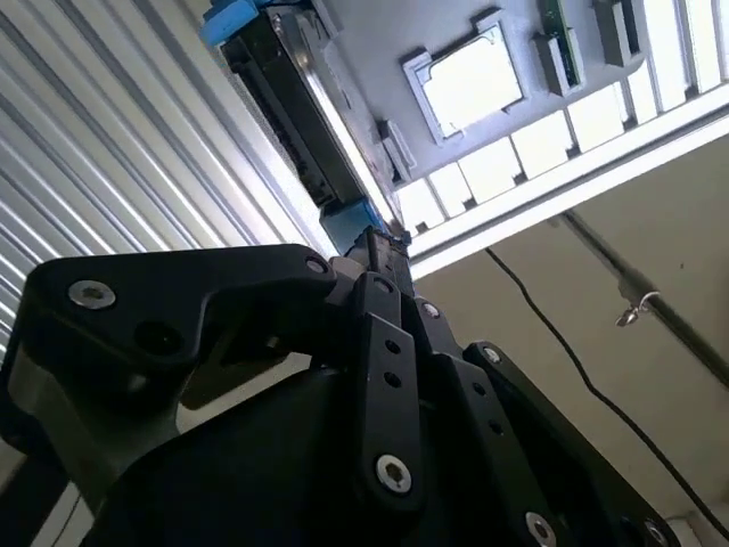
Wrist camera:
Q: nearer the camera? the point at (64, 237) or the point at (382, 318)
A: the point at (382, 318)
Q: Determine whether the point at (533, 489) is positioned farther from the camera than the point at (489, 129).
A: no
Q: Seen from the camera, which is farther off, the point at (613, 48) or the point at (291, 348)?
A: the point at (613, 48)
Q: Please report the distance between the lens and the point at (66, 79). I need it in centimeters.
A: 28.4 cm
